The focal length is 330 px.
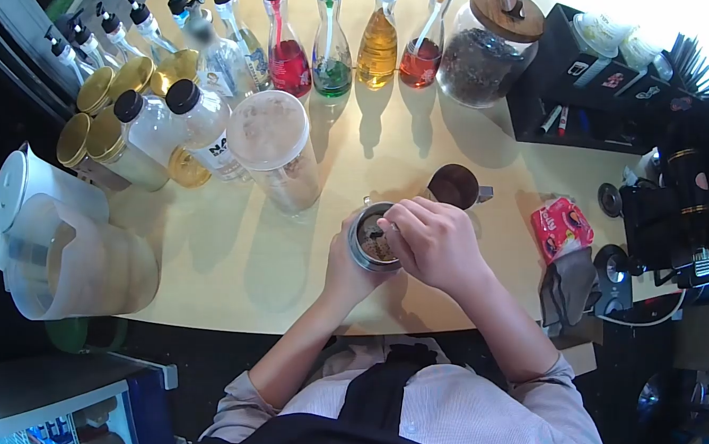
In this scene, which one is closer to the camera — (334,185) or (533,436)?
(533,436)

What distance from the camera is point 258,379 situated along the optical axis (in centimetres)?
41.1

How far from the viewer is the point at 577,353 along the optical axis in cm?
117.4

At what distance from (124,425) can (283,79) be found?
1460 millimetres

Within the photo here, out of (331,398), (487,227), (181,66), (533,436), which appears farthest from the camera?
(487,227)

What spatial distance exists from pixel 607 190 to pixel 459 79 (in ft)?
1.301

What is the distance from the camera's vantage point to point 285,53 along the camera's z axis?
49.1cm

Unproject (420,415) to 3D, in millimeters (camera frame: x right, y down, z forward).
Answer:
(57, 180, 260)

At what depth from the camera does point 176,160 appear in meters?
0.511

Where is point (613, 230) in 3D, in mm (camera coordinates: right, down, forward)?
(536, 17, 522)

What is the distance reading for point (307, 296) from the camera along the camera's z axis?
1.599 feet

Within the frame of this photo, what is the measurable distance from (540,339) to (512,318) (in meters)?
0.068

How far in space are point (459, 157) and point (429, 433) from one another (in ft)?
1.458

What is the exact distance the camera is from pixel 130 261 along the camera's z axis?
0.456 m

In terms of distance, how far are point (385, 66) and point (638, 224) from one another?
0.607 m

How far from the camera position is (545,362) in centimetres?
34.7

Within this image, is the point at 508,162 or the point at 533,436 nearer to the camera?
the point at 533,436

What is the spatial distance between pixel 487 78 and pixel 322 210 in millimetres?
359

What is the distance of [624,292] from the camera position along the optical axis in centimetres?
48.7

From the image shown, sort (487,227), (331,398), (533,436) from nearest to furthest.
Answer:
(533,436), (331,398), (487,227)

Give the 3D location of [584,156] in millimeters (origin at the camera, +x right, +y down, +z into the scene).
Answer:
(475, -139, 546)

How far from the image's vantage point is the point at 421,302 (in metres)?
0.491
